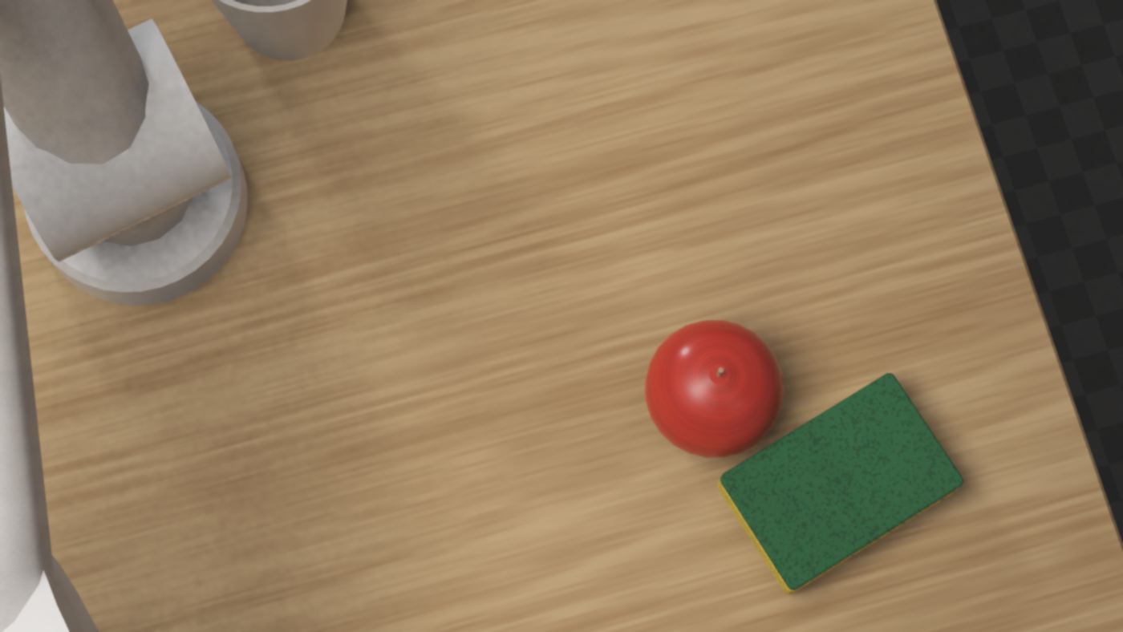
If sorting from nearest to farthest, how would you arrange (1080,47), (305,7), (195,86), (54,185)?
(54,185)
(305,7)
(195,86)
(1080,47)

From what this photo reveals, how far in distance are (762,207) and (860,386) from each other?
109 mm

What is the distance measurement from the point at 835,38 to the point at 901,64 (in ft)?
0.126

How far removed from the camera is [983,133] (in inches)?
79.12

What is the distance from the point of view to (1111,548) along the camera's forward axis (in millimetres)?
1128

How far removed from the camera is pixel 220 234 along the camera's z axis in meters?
1.127

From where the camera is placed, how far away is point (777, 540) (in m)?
1.102

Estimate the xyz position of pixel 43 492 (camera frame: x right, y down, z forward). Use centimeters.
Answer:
(-20.8, 7.1, 88.2)

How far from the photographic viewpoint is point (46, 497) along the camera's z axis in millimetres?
1127

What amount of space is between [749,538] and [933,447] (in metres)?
0.104

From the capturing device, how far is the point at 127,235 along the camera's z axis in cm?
110.6

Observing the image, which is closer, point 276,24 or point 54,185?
point 54,185

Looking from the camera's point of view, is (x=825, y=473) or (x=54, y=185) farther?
(x=825, y=473)

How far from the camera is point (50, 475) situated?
1.130 meters

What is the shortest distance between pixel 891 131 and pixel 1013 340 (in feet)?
0.425

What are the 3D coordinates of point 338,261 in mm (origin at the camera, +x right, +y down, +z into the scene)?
(-117, -29, 1159)

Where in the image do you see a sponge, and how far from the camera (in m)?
[839,483], 1.109 m

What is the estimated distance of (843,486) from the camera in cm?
110.9
